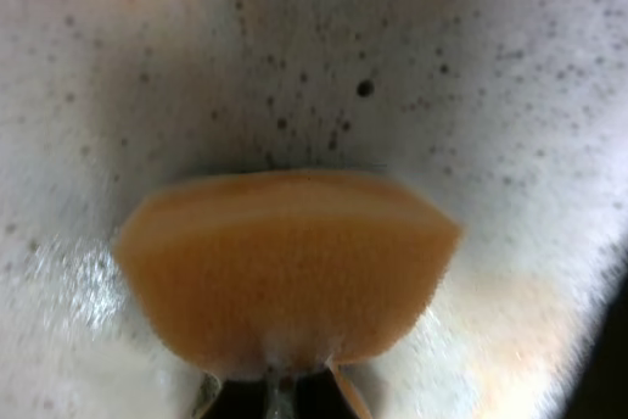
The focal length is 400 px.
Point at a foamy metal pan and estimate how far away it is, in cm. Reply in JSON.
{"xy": [71, 102], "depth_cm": 8.3}
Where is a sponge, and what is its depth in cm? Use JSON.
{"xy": [281, 262], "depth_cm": 6.3}
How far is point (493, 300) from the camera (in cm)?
10.2
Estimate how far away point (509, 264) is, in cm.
9.9
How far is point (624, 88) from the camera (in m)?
0.088
